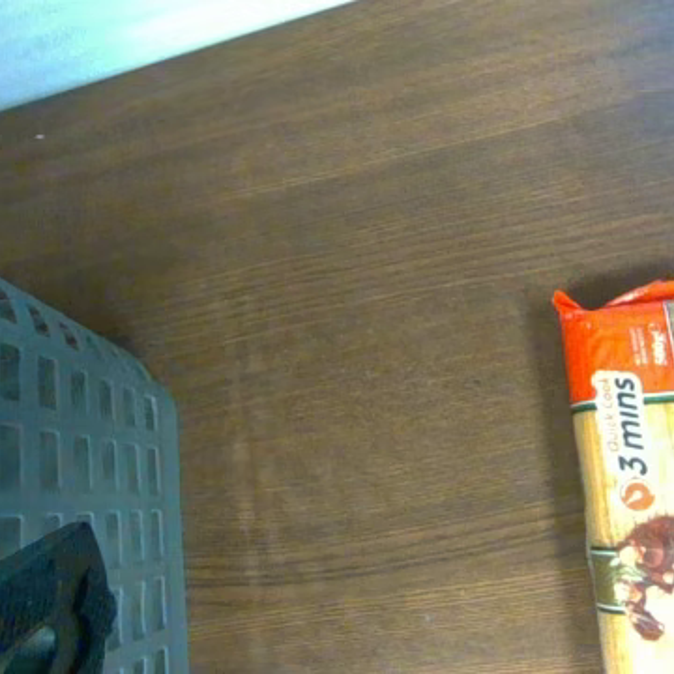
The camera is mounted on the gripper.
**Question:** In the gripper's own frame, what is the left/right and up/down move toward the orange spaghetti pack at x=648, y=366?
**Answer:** 130 millimeters to the right, 84 millimeters down

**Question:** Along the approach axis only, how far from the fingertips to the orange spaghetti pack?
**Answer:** about 215 millimeters

